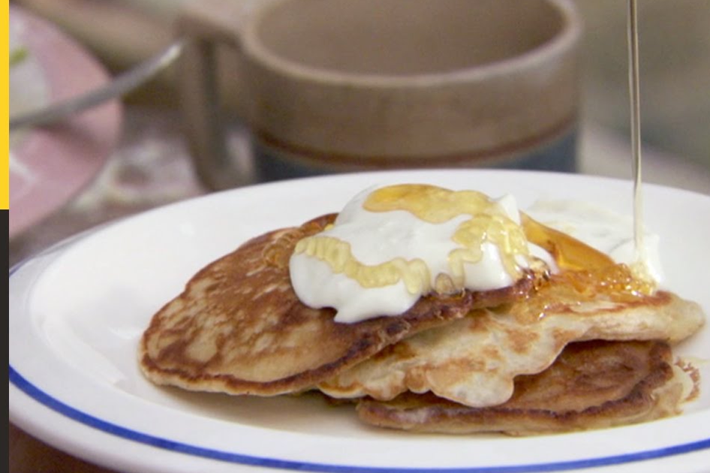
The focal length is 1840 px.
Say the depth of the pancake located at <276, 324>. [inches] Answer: It's about 18.4 inches away.
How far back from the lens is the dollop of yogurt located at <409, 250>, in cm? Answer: Close to 46.4 centimetres.
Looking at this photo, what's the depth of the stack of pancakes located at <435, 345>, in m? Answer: Maybe 0.460 metres.
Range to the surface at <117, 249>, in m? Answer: 0.532 metres or so.
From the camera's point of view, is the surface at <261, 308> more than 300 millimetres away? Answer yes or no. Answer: Yes
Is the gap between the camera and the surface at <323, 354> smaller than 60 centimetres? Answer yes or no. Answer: Yes
